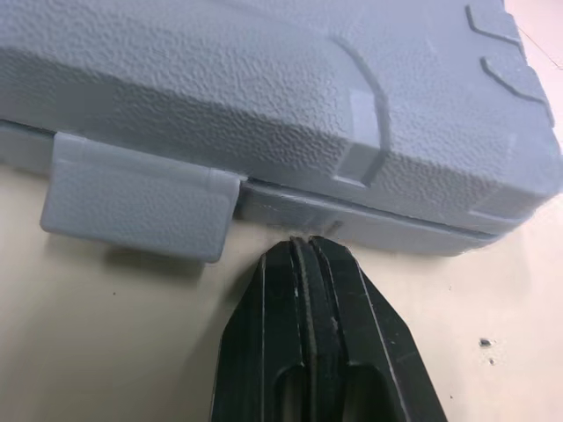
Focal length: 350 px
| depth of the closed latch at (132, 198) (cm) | 7.0 |
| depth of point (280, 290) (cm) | 6.8 |
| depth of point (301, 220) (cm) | 8.9 |
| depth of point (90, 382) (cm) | 7.5 |
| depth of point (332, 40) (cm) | 6.9 |
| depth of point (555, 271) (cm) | 11.8 |
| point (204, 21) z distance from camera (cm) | 6.1 |
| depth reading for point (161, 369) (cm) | 7.8 |
